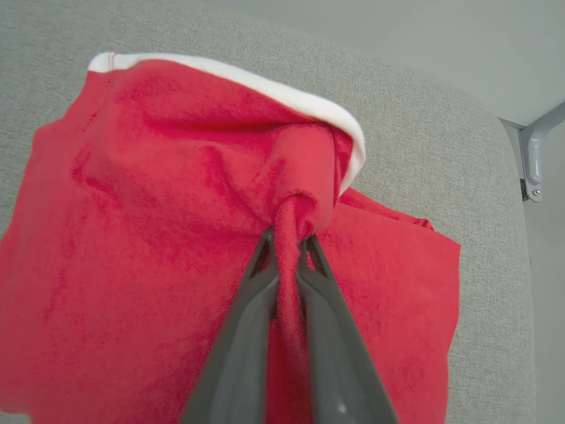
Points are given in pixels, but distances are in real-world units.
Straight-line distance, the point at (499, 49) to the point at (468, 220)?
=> 50.5 cm
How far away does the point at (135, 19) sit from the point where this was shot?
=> 25.5 cm
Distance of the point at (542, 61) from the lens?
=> 54.6 cm
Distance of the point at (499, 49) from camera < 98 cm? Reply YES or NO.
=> YES
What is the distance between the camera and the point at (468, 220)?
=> 24.7 cm
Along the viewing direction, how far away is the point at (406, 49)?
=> 57.8 cm
